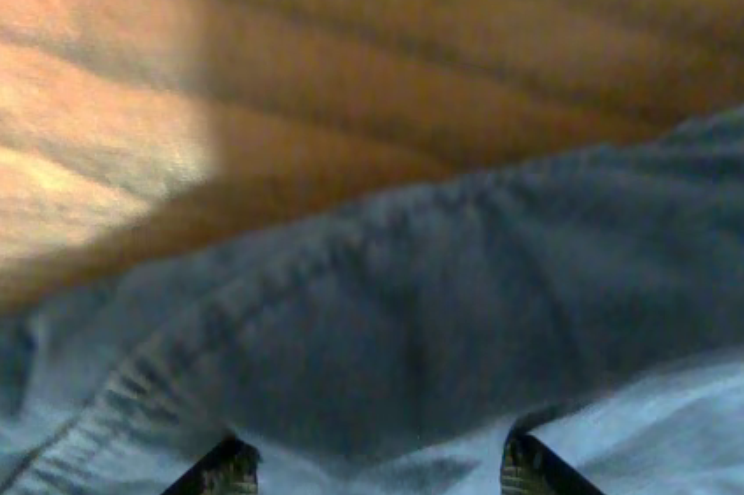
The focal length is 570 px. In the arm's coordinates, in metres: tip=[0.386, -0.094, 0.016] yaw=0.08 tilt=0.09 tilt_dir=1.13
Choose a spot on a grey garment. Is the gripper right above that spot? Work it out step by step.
Grey garment: at (681, 281)
Where the gripper would land: (370, 404)
Offset right in the image: about 0.059 m
Offset up in the image: about 0.024 m
Image right, in the arm's axes = (cos(yaw), sin(yaw)) = (cos(0.08), sin(0.08)) = (0.997, 0.080)
Image up, in the arm's axes = (-sin(yaw), cos(yaw)) = (-0.080, 0.997)
Move = offset right * image right + offset up * image up = 0.059 * (0.997, 0.080) + 0.024 * (-0.080, 0.997) = (0.057, 0.029) m
New position = tip + move = (0.386, -0.094) + (0.057, 0.029) = (0.443, -0.065) m
Distance to move = sqrt(0.057^2 + 0.029^2) = 0.064 m
Lined up (within 0.02 m)? 0.064 >= 0.02, so no
